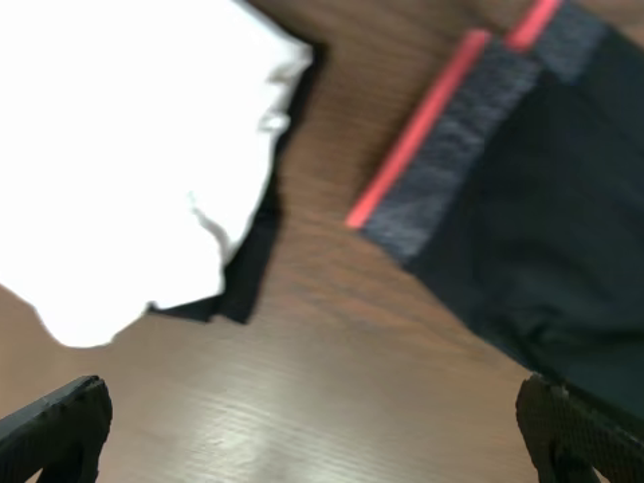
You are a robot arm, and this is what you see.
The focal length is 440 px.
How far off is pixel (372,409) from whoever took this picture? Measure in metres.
0.295 metres
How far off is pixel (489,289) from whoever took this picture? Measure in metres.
0.292 metres
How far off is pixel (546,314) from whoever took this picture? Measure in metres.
0.289 metres
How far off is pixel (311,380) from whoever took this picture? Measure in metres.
0.297 metres
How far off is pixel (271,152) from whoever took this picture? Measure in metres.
0.299 metres
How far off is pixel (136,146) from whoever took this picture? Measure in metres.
0.222 metres
